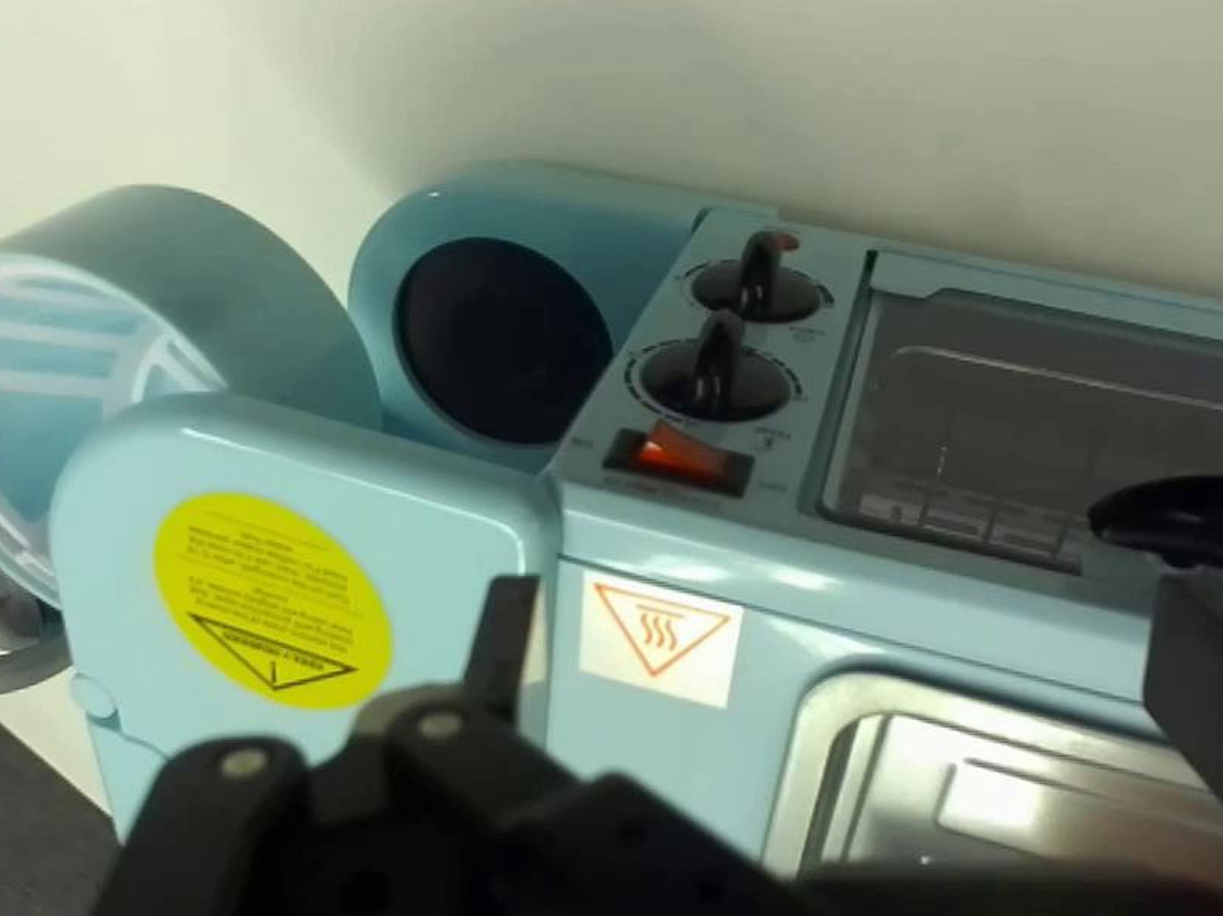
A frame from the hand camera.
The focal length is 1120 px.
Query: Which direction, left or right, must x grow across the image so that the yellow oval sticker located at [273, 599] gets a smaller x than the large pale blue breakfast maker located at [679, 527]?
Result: right
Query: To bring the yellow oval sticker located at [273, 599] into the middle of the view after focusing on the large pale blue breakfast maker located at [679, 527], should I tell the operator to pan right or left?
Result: left
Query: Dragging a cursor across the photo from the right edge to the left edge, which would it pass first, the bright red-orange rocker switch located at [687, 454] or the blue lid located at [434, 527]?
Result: the bright red-orange rocker switch
